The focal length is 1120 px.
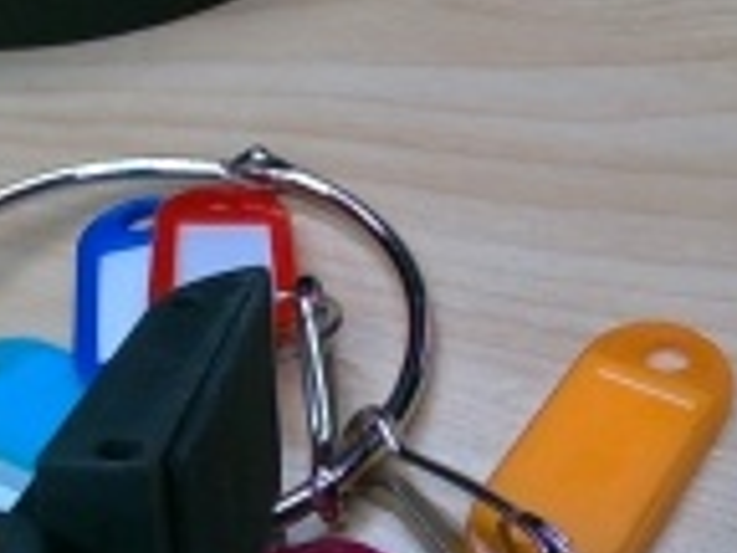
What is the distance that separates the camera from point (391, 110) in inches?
8.11

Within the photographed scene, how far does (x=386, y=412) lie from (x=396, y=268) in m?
0.03

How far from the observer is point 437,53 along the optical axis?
21.7 cm

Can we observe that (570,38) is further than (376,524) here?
Yes

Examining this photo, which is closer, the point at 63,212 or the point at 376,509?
the point at 376,509

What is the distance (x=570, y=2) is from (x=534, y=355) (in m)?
0.09

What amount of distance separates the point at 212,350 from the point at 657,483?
7.1 cm

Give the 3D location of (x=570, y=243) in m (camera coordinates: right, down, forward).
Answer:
(0.032, -0.005, 0.174)

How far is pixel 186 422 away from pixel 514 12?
16.3 centimetres

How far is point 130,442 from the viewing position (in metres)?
0.07

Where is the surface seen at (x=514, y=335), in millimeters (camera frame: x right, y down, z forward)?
(22, 9, 163)

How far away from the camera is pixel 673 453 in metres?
0.14

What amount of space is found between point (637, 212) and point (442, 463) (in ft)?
0.18

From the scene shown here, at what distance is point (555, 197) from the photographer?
182mm

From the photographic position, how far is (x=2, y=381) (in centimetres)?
16.6

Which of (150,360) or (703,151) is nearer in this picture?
(150,360)

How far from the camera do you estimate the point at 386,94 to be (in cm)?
21.0

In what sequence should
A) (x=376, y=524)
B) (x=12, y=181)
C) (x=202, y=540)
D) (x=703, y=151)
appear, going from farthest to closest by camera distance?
(x=12, y=181) > (x=703, y=151) > (x=376, y=524) > (x=202, y=540)

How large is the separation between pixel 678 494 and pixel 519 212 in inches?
2.37

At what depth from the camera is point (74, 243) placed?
195mm

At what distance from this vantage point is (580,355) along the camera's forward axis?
0.500 feet

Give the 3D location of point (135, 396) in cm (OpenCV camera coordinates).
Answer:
(-1.6, 0.9, 8.0)

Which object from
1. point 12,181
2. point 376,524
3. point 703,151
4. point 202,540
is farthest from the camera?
point 12,181
